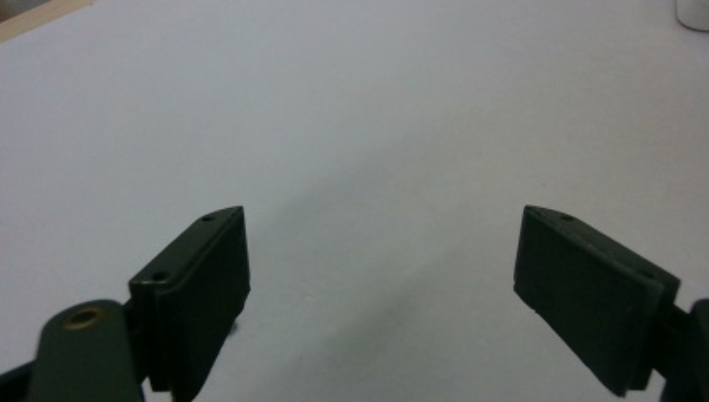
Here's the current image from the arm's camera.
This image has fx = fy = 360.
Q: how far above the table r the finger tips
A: 5cm.
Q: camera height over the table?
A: 15cm.
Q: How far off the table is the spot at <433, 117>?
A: 0cm.
